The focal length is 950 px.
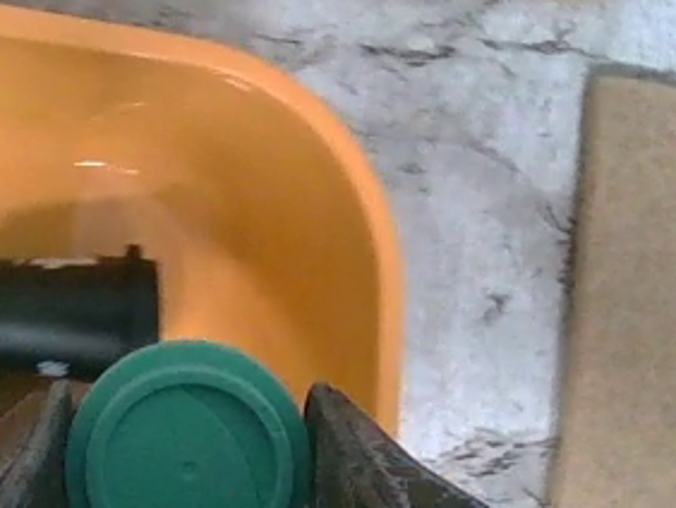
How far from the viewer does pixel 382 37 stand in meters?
0.279

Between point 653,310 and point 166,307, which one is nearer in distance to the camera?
point 166,307

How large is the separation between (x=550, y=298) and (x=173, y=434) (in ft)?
0.639

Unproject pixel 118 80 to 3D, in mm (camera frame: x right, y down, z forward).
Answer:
(-45, -35, 189)

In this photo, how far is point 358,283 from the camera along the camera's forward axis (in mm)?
205

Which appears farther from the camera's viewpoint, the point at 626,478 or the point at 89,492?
the point at 626,478

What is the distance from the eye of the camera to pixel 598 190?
0.305 meters

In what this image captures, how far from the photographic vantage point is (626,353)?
30.8cm

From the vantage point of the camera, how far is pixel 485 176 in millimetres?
294

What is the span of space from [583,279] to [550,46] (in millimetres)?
73

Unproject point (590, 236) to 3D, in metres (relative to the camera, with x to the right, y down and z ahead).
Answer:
(0.076, -0.005, 0.303)

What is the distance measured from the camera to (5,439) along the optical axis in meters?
0.112

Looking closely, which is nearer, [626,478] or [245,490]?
[245,490]

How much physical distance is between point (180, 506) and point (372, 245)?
3.32 inches

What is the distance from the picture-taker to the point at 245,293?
0.797 feet

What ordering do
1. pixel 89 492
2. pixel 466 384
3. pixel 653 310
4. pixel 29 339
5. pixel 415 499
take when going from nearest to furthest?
pixel 415 499 < pixel 89 492 < pixel 29 339 < pixel 466 384 < pixel 653 310

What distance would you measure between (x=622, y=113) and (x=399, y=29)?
0.258 feet

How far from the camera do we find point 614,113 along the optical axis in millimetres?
309

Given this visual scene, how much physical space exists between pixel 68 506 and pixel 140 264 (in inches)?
3.21

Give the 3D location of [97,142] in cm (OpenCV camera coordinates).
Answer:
(-5.9, -2.7, 22.7)

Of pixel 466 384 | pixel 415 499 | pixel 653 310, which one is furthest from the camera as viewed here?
pixel 653 310

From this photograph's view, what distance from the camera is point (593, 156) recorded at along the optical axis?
12.05 inches
